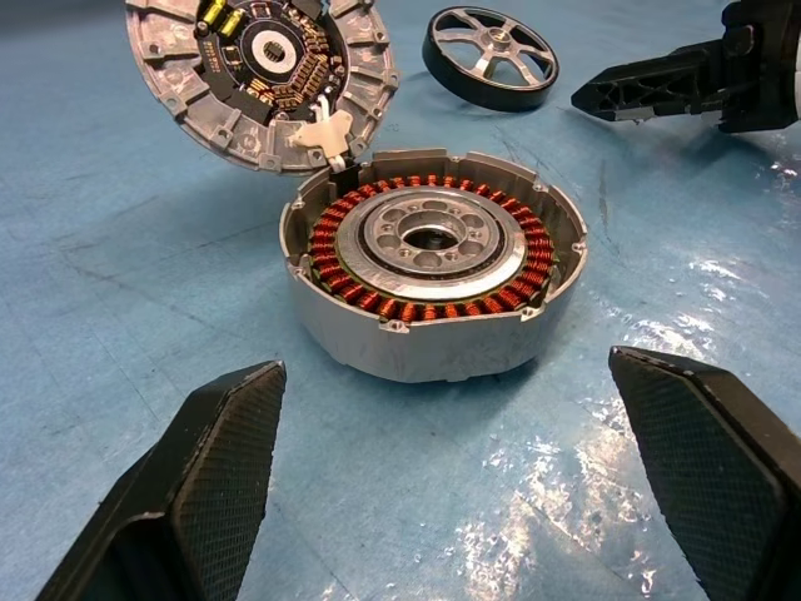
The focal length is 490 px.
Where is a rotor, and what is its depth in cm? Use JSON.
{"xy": [489, 51], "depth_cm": 29.0}
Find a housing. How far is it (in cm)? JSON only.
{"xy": [428, 352], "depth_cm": 12.6}
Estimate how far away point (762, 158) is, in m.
0.253
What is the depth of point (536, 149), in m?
0.255
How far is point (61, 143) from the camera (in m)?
0.252
